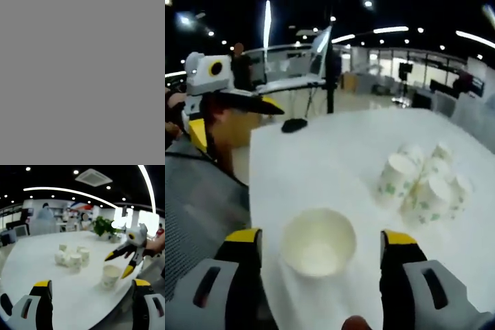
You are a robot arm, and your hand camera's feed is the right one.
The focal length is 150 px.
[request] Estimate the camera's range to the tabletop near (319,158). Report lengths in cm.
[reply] 35.7 cm
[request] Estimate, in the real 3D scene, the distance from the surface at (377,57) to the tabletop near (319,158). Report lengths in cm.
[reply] 557.7 cm
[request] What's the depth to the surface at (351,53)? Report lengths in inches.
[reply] 163.6 in
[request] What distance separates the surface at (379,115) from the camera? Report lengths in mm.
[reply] 646 mm
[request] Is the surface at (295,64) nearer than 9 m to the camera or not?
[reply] yes
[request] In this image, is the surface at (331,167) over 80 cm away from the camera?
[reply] no
